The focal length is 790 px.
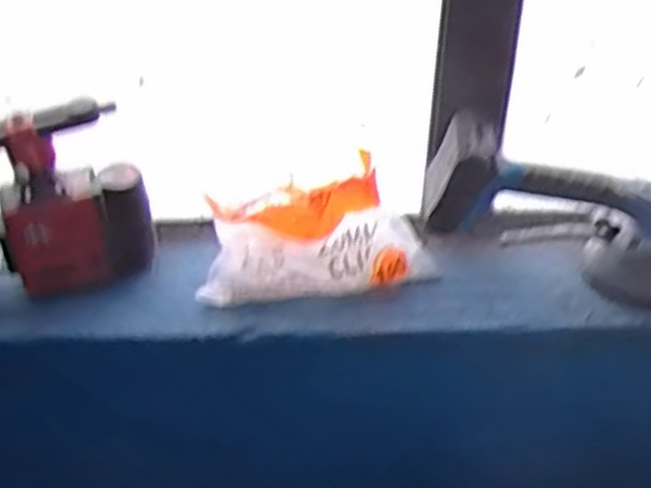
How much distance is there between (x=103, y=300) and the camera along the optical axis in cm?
74.4

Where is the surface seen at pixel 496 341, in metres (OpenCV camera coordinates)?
(0.163, 0.093, 0.747)

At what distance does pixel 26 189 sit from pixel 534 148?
0.48m

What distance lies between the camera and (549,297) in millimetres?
745

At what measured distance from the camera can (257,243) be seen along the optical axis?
0.72 metres

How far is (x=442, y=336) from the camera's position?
2.448 ft

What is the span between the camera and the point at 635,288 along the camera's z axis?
0.74m

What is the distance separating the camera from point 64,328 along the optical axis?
727 millimetres

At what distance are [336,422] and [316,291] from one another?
6.31 inches

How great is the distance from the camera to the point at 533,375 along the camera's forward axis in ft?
2.50

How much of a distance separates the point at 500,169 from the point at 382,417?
28.4cm

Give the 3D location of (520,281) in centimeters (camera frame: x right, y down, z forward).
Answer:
(18.7, 3.6, 75.7)

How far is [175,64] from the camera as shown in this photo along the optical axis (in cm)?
73.6

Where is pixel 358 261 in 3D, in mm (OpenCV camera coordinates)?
(31, 16, 732)

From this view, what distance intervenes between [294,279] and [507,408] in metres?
0.25

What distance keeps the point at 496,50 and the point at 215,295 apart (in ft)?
1.13

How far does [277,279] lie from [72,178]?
0.703 feet

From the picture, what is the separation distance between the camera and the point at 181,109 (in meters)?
0.76
